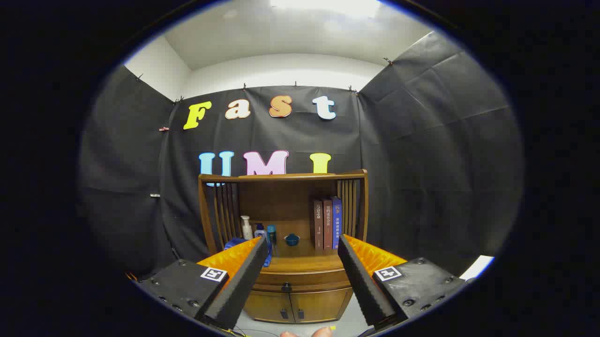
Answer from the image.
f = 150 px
What's the distance to the spot at x=319, y=133 from the camera position? Reply in plain English.
Approximately 116.3 cm.
Am I right that the spot at x=303, y=185 is closer to the camera than the spot at x=379, y=212, or not? Return a boolean.
true
Compare the spot at x=293, y=162 with the spot at x=261, y=282: which one is closer to the camera? Reply in plain English.
The spot at x=261, y=282 is closer to the camera.
What's the range from the camera to the spot at x=404, y=237? Reply in plain English.
Looks like 75.5 cm.
How far is the spot at x=201, y=241 away from the spot at x=293, y=162? Reply in plain English.
117.0 cm
Guess how far the spot at x=201, y=241 is from the lens. Reply in plain English.
That's 103.3 cm.
